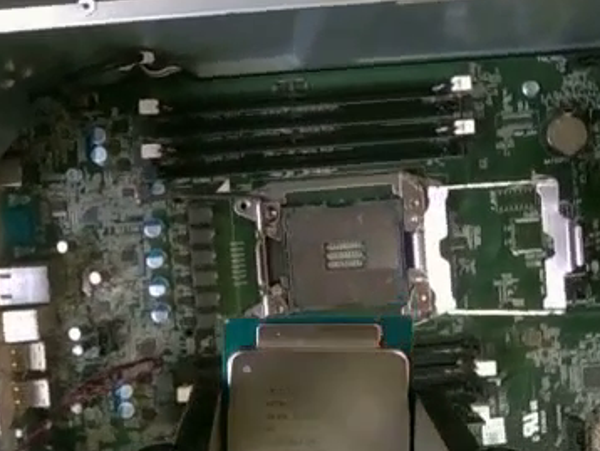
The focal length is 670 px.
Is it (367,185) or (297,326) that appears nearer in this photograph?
(297,326)

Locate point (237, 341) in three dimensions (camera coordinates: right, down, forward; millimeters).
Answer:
(-15, 27, 158)

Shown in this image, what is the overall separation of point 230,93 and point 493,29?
12.3cm

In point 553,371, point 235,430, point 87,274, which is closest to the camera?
point 235,430

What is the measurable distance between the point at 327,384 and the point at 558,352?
22.2 cm

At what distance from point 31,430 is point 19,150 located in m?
0.131

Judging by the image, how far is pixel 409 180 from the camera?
323mm

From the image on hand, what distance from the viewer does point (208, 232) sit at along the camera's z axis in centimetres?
31.7

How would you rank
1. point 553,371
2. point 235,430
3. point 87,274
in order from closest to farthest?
point 235,430, point 87,274, point 553,371

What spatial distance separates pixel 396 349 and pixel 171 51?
0.172 metres

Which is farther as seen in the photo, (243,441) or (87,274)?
(87,274)

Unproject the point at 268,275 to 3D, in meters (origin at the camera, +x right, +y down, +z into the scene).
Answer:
(-0.015, 0.024, 0.324)

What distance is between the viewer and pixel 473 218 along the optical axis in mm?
330

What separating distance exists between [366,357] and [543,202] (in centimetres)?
17.7

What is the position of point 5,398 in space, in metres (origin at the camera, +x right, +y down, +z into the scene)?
(-0.134, 0.078, 0.295)

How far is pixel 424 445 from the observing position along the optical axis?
0.145m

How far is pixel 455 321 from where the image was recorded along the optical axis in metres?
0.333

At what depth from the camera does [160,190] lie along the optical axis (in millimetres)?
313

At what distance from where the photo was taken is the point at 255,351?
155mm

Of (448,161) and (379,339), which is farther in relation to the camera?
(448,161)

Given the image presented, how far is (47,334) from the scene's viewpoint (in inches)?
12.26

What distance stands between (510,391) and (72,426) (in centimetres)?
21.7

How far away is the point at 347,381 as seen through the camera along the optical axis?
0.155 metres
